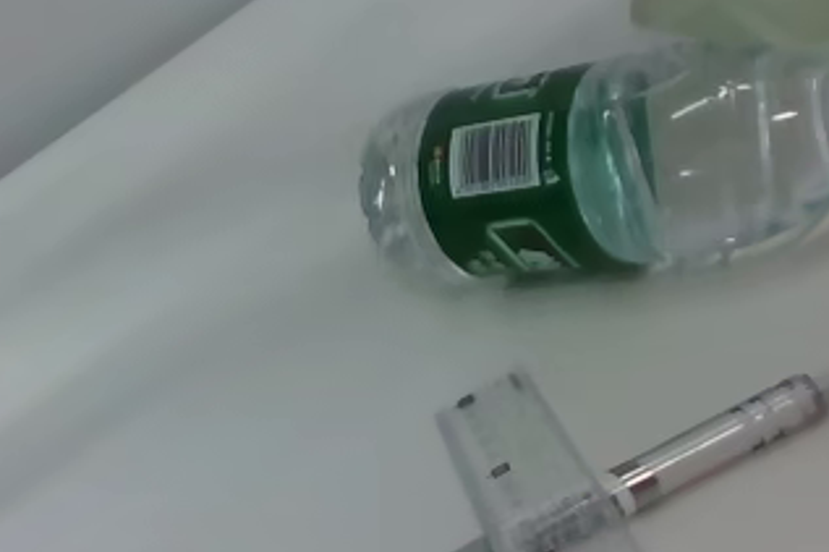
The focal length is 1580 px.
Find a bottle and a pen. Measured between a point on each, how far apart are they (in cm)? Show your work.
Bottle: pixel (686, 155), depth ≈ 42.5 cm
Pen: pixel (791, 409), depth ≈ 37.1 cm
Difference across the image ≈ 6.4 cm
Depth difference = 42.5 - 37.1 = 5.4 cm
Distance = √(difference across the image² + depth difference²) = √(6.4² + 5.4²) = 8.4 cm
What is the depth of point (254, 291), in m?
0.585
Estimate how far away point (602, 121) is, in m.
0.436
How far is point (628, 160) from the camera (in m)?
0.431
